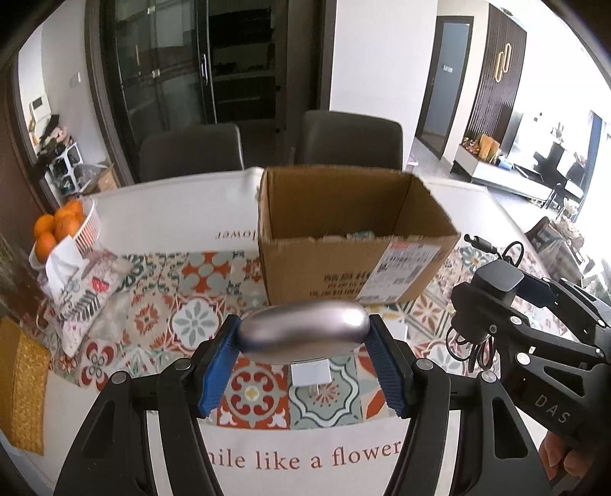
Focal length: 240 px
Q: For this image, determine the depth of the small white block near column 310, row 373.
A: Around 26.8 cm.
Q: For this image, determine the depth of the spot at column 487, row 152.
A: Around 171.9 cm.
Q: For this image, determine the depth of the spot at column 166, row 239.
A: Around 43.1 cm.
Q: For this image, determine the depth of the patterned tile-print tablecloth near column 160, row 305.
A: Around 33.5 cm.
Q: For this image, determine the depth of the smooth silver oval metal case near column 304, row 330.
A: Around 9.3 cm.
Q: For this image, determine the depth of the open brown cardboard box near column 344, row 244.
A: Around 22.8 cm.
